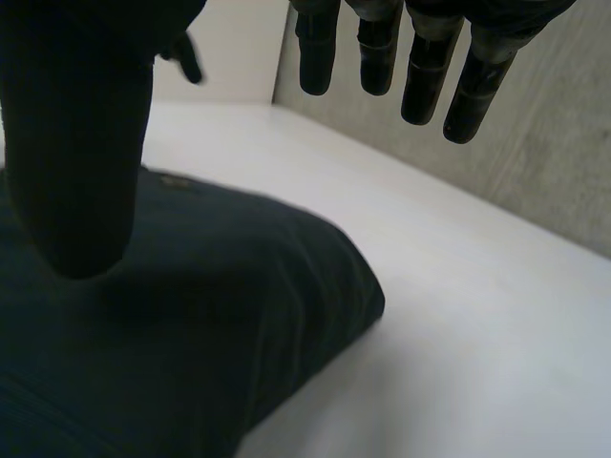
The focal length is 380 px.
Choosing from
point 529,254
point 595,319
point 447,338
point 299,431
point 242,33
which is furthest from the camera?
point 242,33

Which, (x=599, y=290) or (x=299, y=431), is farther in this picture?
(x=599, y=290)

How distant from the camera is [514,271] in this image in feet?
1.45

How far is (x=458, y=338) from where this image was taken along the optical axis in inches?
12.10

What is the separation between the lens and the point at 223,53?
30.50 inches

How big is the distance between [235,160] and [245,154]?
39 millimetres

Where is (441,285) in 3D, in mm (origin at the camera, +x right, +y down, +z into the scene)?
(140, 60, 377)

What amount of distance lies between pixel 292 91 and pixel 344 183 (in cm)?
42.6

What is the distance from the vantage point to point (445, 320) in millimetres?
325

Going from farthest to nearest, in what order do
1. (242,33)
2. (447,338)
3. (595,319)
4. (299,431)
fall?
1. (242,33)
2. (595,319)
3. (447,338)
4. (299,431)

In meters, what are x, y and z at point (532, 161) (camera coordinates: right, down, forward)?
(0.352, -0.098, 0.570)

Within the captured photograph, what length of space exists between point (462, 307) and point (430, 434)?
0.16 meters

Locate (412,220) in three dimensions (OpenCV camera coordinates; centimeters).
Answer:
(14.8, -0.7, 50.4)

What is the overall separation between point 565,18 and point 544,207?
0.865 feet

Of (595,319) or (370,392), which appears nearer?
(370,392)

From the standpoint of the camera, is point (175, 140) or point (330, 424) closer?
point (330, 424)

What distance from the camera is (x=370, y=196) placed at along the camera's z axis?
54.7cm

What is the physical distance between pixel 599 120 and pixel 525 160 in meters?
0.10

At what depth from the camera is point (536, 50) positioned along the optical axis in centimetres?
54.1

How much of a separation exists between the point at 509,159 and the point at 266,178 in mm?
385

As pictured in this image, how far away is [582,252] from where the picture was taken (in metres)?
0.54

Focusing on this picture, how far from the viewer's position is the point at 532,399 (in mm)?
263

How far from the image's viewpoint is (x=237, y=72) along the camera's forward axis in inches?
32.21
